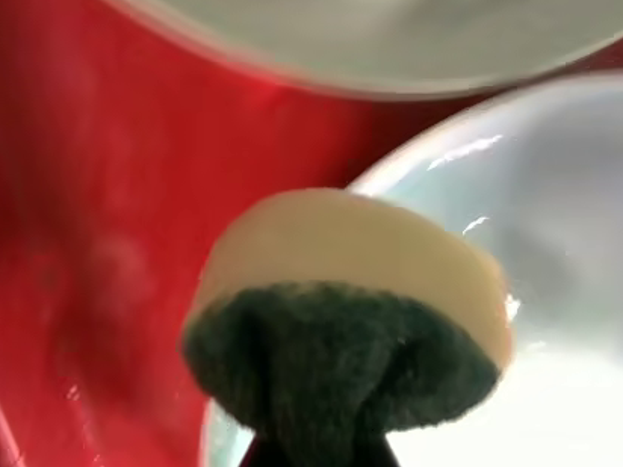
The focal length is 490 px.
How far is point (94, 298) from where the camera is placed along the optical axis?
0.381 ft

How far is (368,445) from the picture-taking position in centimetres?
7.2

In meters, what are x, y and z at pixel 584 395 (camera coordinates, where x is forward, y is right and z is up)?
(0.153, 0.088, -0.052)

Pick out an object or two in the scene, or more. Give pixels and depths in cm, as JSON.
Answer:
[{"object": "sponge", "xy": [347, 328], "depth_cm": 6.9}]

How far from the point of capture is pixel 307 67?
0.355 feet

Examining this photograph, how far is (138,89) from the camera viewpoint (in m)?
0.10

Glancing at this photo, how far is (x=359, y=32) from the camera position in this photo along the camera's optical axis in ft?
0.35

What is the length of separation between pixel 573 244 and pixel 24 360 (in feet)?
0.47

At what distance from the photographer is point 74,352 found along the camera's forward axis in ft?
0.39

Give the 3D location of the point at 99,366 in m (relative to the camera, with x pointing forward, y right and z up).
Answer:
(0.121, -0.052, -0.033)

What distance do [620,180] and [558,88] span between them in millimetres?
34

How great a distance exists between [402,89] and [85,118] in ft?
0.23

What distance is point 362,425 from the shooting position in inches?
2.84

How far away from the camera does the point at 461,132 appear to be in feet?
0.38

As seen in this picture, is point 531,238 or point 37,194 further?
point 531,238

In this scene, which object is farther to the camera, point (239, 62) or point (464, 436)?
point (464, 436)

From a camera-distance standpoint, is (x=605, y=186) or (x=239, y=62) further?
(x=605, y=186)

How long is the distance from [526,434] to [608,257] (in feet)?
0.20
